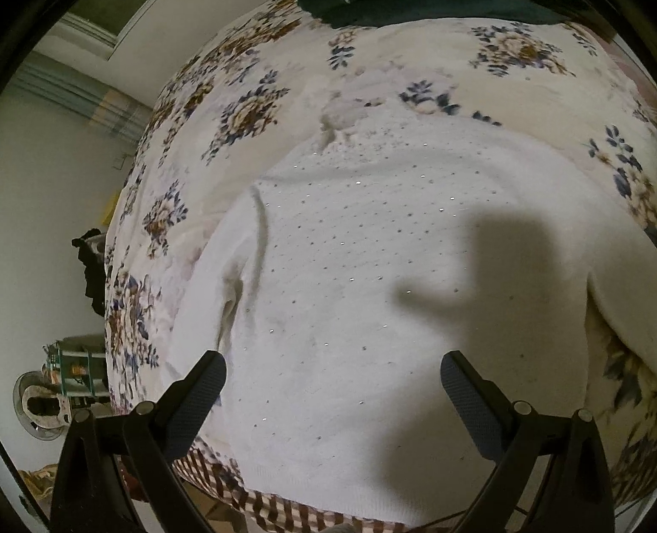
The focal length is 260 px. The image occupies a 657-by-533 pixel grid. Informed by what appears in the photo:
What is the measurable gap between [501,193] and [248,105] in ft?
1.583

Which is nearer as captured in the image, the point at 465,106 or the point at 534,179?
the point at 534,179

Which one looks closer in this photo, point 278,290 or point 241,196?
point 278,290

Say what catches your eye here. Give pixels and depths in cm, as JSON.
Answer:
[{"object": "floral bed", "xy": [254, 111], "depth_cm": 43.0}, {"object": "white sweater", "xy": [372, 294], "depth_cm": 26.0}]

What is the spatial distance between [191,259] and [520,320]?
1.556 feet

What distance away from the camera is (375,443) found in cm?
21.7

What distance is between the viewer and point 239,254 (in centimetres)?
34.5

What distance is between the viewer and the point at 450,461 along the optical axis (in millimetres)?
182

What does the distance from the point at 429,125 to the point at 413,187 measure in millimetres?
89

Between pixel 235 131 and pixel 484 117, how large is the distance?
0.430m

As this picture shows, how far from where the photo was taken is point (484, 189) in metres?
0.228

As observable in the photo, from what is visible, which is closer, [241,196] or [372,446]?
[372,446]

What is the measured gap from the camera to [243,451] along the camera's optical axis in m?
0.284

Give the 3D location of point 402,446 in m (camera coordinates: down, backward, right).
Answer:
(0.178, -0.207, 0.073)

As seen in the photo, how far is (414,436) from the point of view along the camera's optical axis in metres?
0.205

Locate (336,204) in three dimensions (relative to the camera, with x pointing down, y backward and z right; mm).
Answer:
(-74, -302, 9)

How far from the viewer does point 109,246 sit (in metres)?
0.735

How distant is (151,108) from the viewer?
1.276 meters
